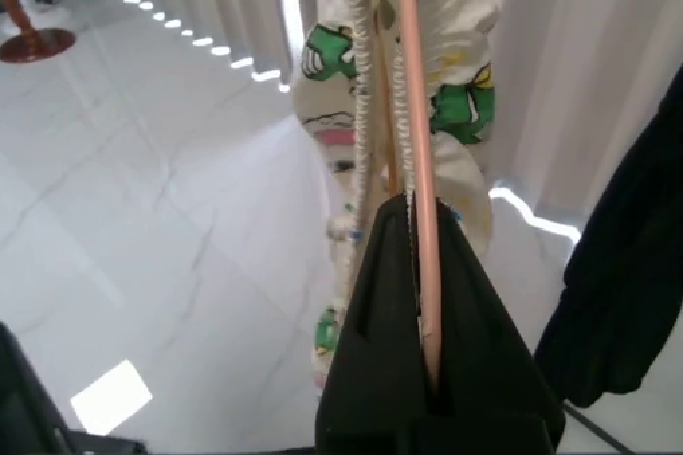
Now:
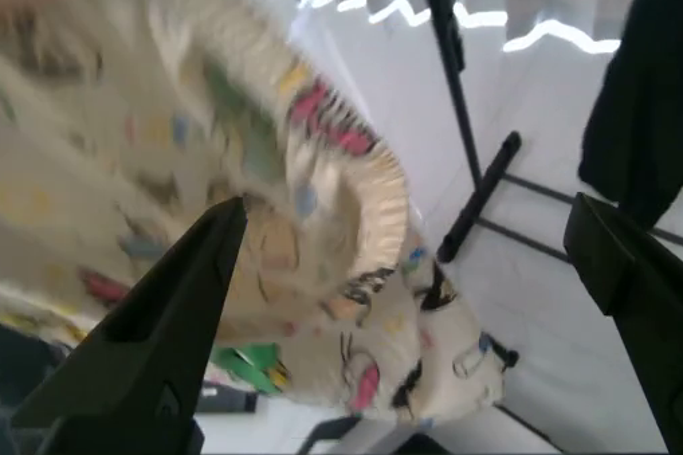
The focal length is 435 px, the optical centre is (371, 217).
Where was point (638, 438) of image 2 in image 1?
out of view
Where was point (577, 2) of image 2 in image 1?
[527, 184]
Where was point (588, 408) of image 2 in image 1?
out of view
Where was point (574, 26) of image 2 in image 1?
[521, 201]
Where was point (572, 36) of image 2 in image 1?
[518, 209]
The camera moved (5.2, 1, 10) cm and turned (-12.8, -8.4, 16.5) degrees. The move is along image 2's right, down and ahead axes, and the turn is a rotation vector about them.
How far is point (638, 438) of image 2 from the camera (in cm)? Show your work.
Match in image 1: out of view, so can't triangulate
Depth by eye ≈ 82.2 cm
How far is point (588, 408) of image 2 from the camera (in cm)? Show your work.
Match in image 1: out of view, so can't triangulate
Depth by eye ≈ 87.0 cm
